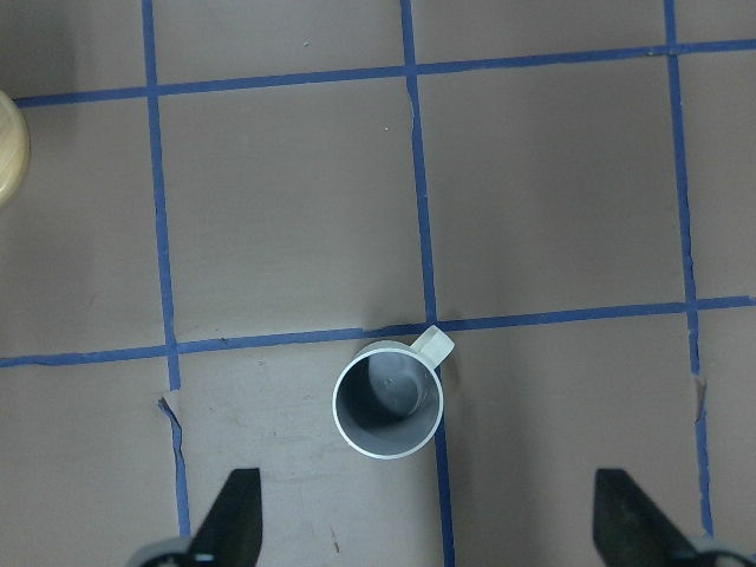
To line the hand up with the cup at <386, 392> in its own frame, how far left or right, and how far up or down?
10 millimetres to the left and 79 millimetres down.

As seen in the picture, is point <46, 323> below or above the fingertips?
Above.

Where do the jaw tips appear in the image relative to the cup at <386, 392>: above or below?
Below.

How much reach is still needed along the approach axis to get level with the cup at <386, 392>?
334 millimetres.

